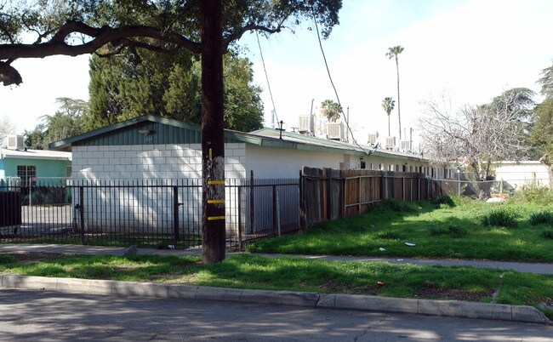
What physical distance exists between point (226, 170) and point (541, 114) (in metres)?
37.6

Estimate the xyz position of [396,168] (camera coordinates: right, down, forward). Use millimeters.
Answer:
(8221, -146, 38719)

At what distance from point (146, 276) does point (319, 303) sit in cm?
376

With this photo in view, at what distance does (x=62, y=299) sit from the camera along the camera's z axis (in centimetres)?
962

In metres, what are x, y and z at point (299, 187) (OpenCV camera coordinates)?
(0.72, 0.53, 17.98)

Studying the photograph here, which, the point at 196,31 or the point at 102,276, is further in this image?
the point at 196,31

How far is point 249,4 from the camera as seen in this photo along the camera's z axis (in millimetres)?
17422

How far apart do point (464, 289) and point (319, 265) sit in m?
2.83

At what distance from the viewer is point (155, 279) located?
10.7m

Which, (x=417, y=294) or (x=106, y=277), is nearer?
(x=417, y=294)

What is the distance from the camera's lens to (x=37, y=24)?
55.7 feet

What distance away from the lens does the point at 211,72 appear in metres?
11.7

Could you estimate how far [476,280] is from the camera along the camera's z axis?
957 cm

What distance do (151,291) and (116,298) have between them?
0.61 meters

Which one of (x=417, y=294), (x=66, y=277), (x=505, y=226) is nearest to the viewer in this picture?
(x=417, y=294)

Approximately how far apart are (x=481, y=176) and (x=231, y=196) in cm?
2326

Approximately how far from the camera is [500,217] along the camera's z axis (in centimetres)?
1748

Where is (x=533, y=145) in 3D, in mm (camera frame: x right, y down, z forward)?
(23820, -2410, 52281)

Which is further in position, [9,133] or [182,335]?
[9,133]

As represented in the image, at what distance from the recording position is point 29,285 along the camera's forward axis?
10852 millimetres

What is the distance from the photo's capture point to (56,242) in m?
16.8

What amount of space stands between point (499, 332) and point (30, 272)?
8868mm

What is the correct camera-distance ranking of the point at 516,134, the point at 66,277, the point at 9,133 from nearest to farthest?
the point at 66,277 → the point at 516,134 → the point at 9,133
